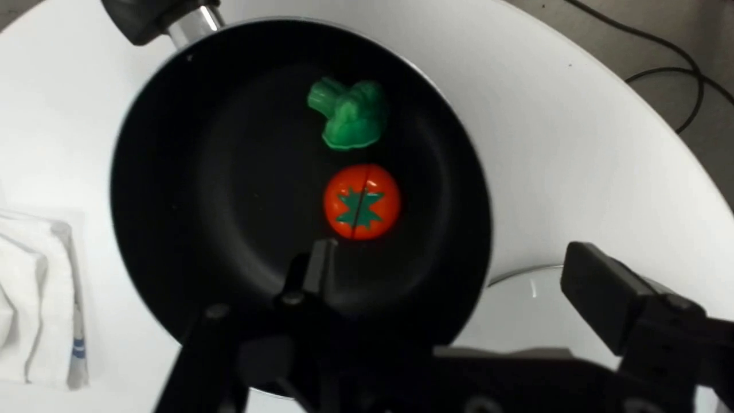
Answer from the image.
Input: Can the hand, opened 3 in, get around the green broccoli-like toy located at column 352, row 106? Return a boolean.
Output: true
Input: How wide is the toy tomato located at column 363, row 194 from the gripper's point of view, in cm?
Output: 5.7
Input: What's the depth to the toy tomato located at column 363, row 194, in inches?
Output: 12.0
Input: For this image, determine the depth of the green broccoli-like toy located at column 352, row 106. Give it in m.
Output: 0.287
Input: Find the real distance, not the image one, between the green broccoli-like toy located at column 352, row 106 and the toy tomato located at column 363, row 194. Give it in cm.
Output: 6.2
